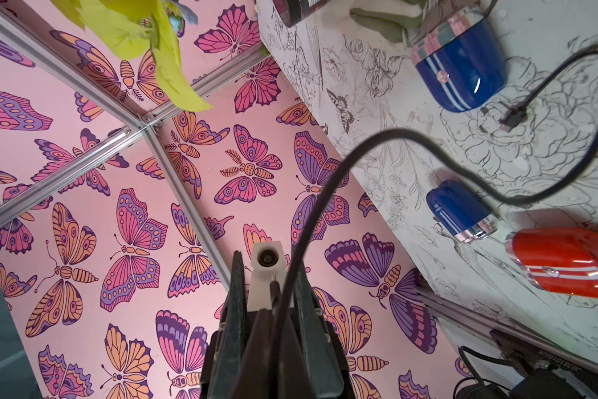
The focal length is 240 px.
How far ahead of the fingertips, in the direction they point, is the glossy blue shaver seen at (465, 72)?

0.142 m from the fingertips.

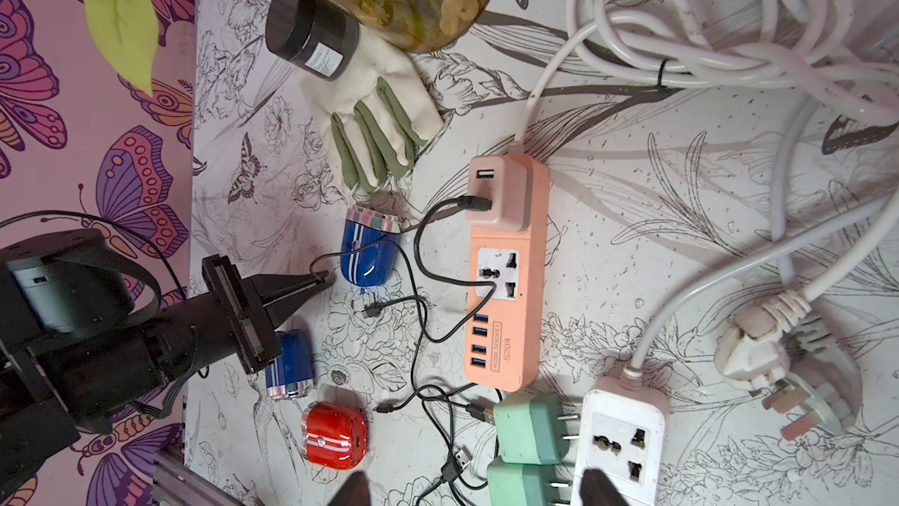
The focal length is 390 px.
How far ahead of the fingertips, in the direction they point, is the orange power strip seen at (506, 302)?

0.183 m from the fingertips.

